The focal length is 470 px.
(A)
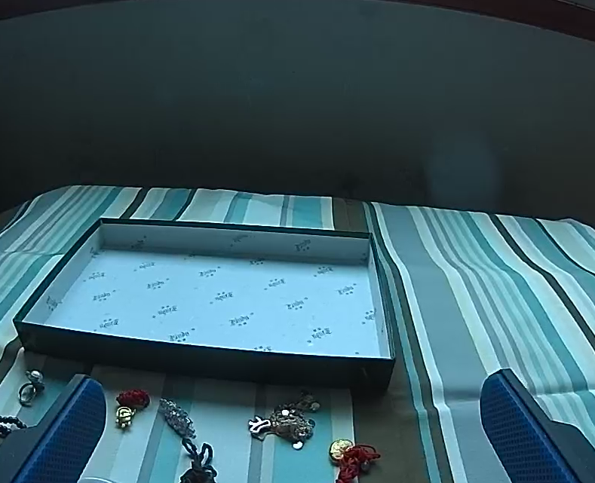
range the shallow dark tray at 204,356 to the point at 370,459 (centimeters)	15.0
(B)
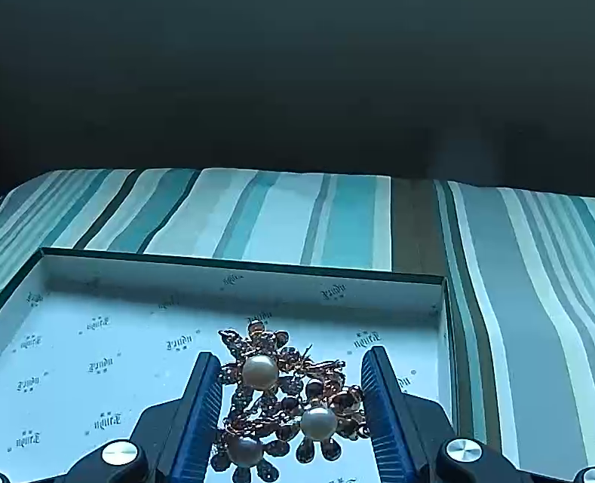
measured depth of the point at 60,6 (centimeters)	64.1
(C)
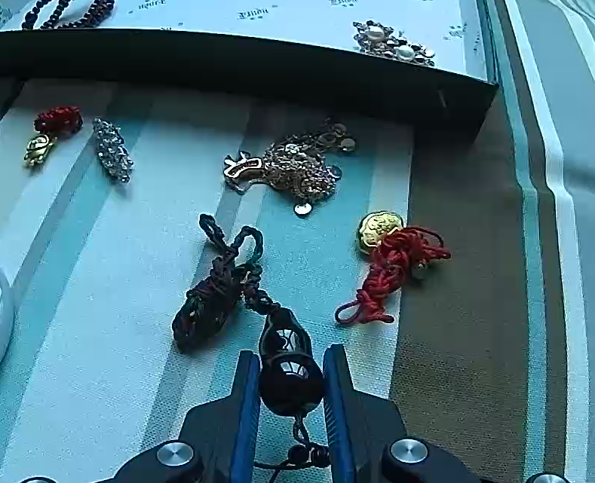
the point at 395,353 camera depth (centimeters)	15.2
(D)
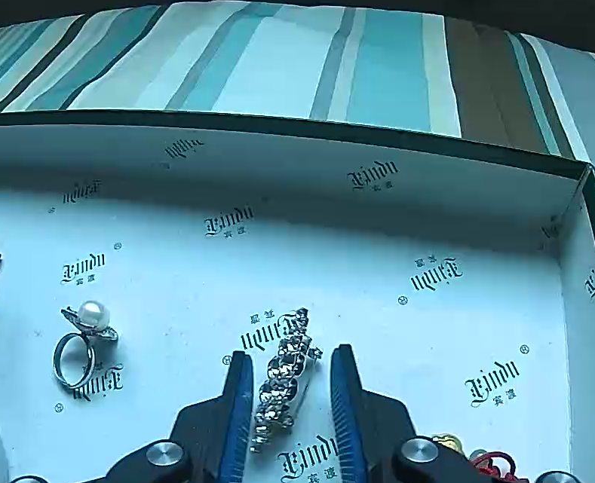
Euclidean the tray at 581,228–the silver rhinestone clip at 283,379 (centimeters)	11.2
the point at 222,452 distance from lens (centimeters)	7.9
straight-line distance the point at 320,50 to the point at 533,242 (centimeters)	16.9
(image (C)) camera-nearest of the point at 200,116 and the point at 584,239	point at 584,239
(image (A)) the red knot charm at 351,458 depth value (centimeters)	29.2
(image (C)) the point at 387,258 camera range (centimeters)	16.2
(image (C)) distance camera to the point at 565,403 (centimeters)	14.0
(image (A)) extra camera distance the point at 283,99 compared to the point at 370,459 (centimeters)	59.5
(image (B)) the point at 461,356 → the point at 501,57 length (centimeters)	51.2
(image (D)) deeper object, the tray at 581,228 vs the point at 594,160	point at 594,160
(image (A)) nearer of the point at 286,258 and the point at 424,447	point at 424,447
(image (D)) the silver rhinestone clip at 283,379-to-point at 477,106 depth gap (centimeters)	10.8
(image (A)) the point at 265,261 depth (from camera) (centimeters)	53.0
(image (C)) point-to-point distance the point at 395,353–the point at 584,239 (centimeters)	10.4
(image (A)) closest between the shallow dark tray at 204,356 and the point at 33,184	shallow dark tray at 204,356
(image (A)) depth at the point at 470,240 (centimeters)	64.3
